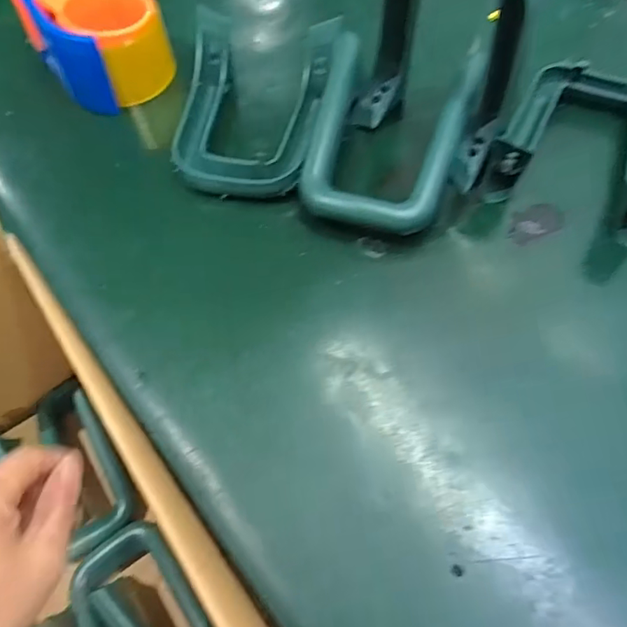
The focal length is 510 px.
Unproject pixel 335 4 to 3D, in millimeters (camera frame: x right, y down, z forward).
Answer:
(19, -265, 436)

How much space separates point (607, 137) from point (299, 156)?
267 millimetres

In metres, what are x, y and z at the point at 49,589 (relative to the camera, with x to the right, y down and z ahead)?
(-0.135, 0.140, 0.260)

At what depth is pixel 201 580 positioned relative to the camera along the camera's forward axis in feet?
0.975

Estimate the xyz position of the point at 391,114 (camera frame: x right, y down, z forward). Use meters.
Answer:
(0.072, -0.184, 0.468)

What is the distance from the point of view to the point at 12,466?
273 mm

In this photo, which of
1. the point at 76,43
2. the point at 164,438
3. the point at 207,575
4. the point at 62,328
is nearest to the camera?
the point at 207,575

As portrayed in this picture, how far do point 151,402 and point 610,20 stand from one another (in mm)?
552

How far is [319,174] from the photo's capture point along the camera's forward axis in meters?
0.390

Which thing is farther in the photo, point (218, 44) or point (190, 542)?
point (218, 44)

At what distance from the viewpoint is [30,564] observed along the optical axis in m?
0.256

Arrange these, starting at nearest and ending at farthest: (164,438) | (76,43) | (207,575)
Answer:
(207,575) < (164,438) < (76,43)

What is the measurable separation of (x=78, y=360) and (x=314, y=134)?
24.6cm

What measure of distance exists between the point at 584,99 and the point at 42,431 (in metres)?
0.633

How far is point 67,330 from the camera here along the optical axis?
1.230ft

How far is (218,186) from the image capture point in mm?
416

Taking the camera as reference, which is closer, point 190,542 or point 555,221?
point 190,542

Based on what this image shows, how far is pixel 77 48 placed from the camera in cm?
42.8

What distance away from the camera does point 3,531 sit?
254 millimetres

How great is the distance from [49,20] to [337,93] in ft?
0.844

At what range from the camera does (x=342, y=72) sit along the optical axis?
40.4 centimetres

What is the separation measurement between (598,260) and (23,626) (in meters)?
0.449
